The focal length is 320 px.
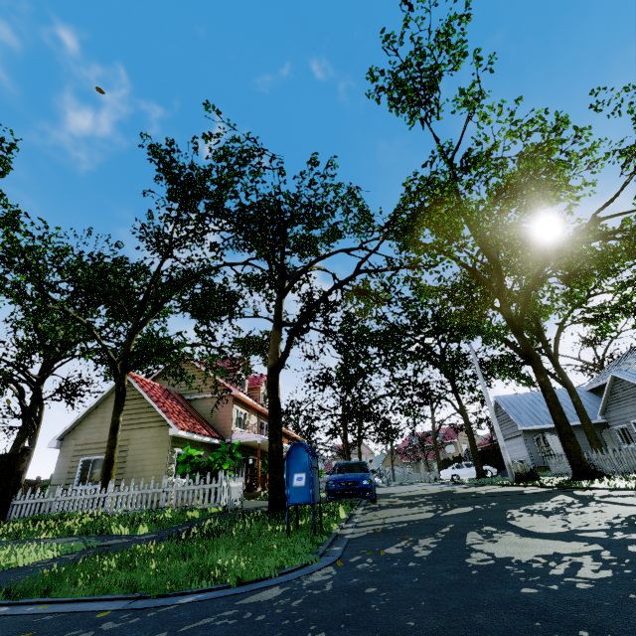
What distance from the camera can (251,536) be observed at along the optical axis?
175 inches

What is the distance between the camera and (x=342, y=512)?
7.19m

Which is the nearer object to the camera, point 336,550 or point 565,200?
point 336,550

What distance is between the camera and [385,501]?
37.5 feet

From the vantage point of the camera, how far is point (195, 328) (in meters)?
15.8

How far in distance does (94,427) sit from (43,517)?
21.7 ft

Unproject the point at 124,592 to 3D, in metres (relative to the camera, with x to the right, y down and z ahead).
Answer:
(-1.56, 2.22, 2.57)

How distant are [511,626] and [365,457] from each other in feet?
282

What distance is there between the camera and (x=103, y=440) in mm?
15875

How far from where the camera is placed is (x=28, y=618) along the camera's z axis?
2266 mm

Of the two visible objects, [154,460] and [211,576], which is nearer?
[211,576]

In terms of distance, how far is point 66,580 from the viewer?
294cm

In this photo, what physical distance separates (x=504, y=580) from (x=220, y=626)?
75.2 inches

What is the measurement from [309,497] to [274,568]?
204 cm

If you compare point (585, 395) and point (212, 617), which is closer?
point (212, 617)

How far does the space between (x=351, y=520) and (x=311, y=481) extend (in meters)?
2.67

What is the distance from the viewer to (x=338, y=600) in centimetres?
210

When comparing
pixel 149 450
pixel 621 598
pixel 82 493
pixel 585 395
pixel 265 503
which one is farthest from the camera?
pixel 585 395

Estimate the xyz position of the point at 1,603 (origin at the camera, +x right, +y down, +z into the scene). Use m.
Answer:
(-2.59, 2.34, 2.61)

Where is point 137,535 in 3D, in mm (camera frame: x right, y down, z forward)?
(-3609, 4345, 6363)

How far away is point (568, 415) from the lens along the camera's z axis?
25.9m

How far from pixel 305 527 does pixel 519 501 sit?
5.64 meters

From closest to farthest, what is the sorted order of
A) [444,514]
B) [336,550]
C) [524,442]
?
[336,550]
[444,514]
[524,442]
